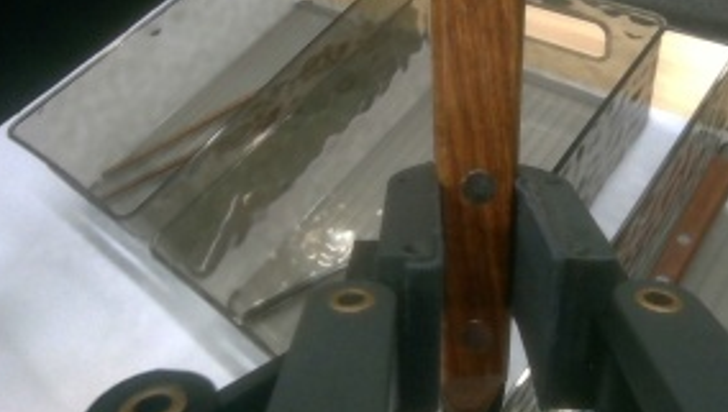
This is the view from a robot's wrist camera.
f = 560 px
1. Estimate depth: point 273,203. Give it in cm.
about 36.1 cm
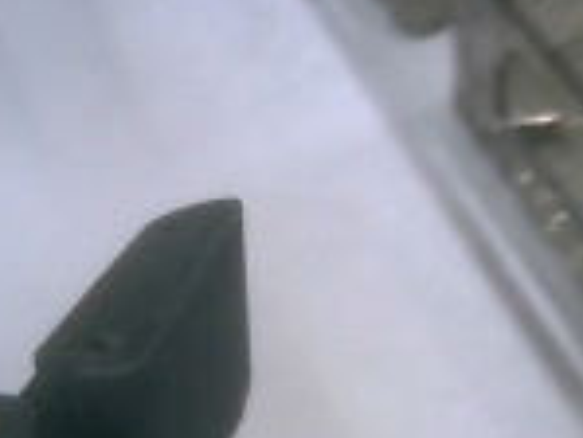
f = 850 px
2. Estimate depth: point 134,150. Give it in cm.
about 30.4 cm
